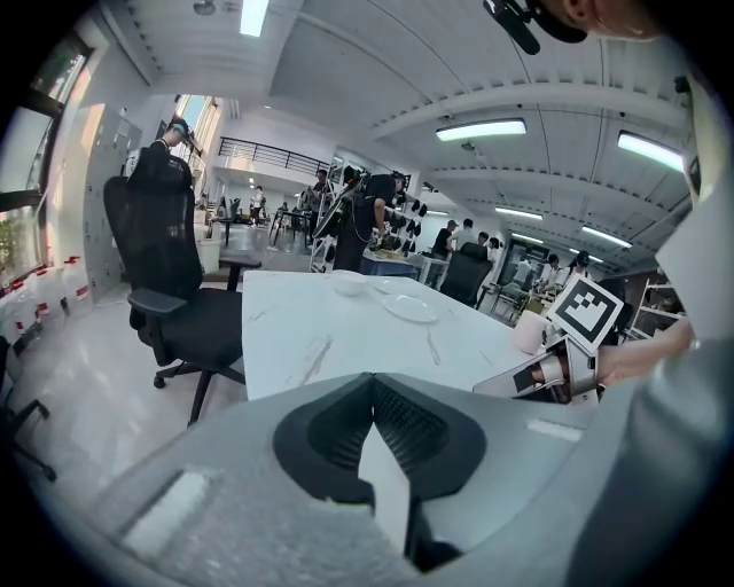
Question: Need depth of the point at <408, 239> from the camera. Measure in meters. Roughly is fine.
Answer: 3.4 meters.

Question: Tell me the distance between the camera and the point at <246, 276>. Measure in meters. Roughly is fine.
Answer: 0.4 meters.

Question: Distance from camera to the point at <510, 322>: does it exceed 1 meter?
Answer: Yes.

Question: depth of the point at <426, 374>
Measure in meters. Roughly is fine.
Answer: 0.2 meters.

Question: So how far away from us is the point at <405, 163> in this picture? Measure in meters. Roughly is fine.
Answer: 3.3 meters.

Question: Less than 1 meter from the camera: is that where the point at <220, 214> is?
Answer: No.

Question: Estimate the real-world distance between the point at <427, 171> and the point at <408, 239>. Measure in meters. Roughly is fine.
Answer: 2.0 meters.

